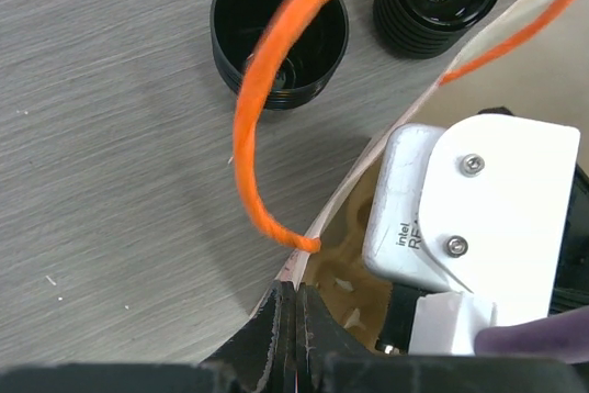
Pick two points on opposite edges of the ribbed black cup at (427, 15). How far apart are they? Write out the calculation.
Real span: about 9.6 cm
Edges: (373, 15), (485, 15)
Apparent span = 485 - 373 = 112 px
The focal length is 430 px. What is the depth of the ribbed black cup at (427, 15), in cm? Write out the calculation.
Distance = focal length * real span / apparent span = 430 * 9.6 / 112 = 36.9 cm
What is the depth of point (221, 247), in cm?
39.4
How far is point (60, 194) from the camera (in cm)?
37.1
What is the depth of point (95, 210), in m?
0.376
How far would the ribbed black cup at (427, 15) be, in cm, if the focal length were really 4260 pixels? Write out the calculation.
Distance = focal length * real span / apparent span = 4260 * 9.6 / 112 = 365.1 cm
